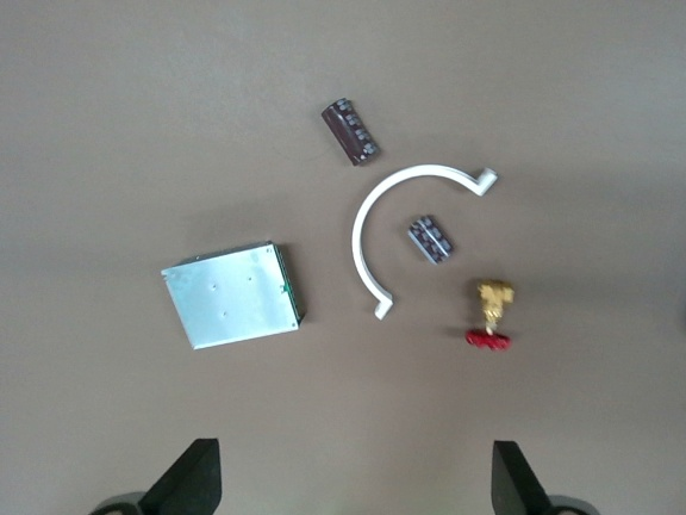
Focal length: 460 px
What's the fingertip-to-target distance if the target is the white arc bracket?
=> The white arc bracket is 0.366 meters away.
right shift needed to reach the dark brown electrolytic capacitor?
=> no
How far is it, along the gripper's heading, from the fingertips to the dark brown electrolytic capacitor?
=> 0.304 meters or so.
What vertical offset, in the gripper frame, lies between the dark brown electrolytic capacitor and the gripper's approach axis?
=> 0.207 meters up.
